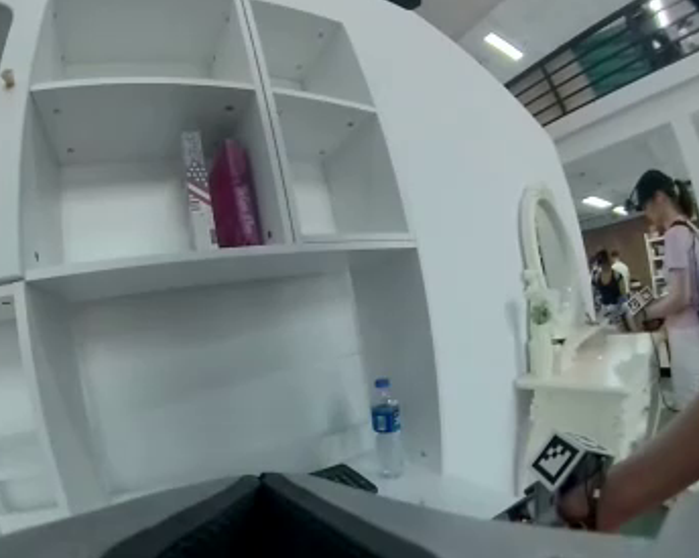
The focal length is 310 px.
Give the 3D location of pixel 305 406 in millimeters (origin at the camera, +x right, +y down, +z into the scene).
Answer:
(-102, 326, 733)

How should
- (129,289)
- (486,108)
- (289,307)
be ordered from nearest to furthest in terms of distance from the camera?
(129,289) < (289,307) < (486,108)

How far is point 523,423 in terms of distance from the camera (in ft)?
4.059

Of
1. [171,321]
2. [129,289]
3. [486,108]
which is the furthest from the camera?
[486,108]

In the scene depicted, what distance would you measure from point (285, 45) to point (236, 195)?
1.720ft

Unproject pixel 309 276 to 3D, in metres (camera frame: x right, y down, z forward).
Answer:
(-0.101, -0.006, 0.801)

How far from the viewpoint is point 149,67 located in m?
0.619

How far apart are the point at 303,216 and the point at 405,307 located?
34.5 centimetres

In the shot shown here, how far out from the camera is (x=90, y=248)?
1.585ft

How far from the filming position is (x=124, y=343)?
52.5cm

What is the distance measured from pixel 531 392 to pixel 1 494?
1.834 meters

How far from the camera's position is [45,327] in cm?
29.4

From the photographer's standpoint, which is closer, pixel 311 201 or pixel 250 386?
pixel 250 386

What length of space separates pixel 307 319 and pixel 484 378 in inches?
29.03

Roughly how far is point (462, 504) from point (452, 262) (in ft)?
2.473

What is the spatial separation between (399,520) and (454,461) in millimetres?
1105

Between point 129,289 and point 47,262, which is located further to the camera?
point 129,289

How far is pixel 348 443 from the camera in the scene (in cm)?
78.0

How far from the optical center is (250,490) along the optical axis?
0.080m

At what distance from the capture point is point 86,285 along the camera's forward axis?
35.5 centimetres

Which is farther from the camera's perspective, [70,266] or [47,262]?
[47,262]

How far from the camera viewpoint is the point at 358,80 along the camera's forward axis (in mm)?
712

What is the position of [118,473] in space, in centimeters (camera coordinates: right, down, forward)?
(-48.7, 42.6, 45.4)
